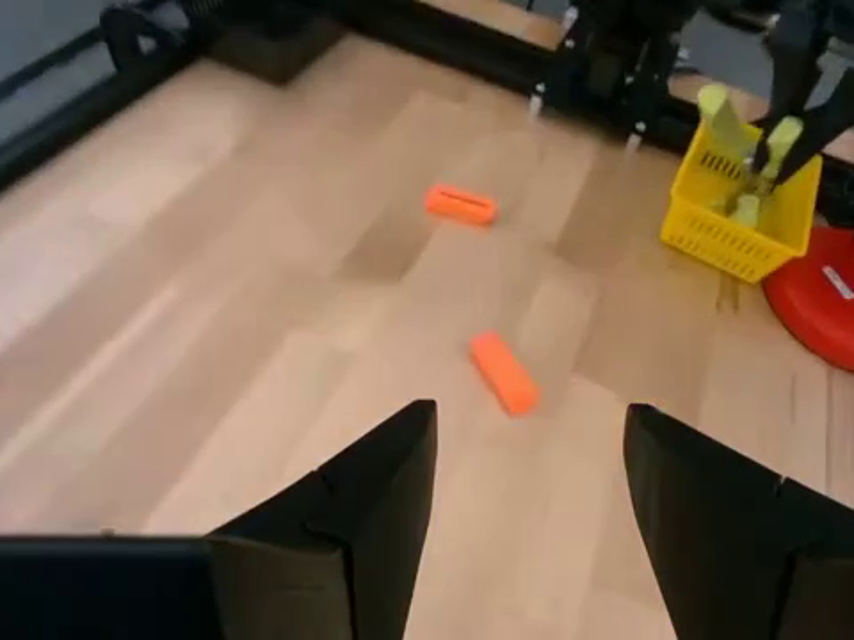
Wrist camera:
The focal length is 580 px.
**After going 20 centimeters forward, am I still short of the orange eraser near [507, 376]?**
yep

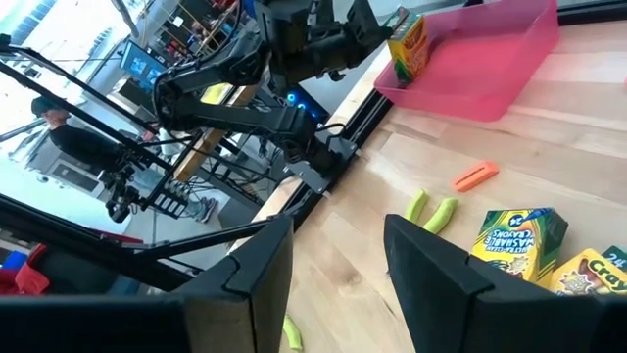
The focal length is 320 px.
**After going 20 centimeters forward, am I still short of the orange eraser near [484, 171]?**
yep

